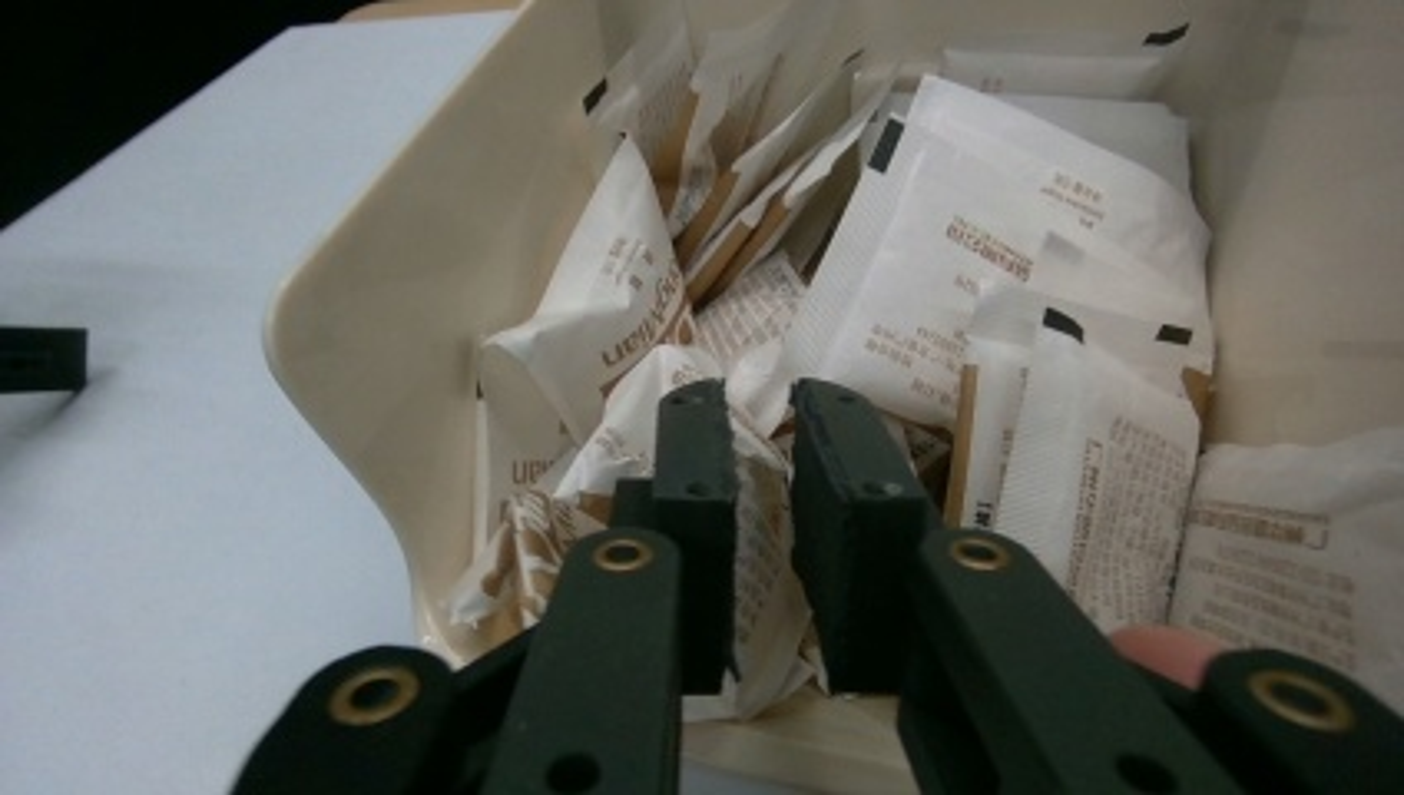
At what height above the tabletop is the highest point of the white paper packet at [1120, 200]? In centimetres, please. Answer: 9.1 cm
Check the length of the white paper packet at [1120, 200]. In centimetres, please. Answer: 6.5 cm
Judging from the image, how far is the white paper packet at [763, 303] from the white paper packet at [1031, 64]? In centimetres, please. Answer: 7.6 cm
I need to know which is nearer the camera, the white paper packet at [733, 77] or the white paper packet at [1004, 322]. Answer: the white paper packet at [1004, 322]
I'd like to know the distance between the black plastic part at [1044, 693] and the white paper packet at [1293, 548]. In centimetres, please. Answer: 6.2 cm
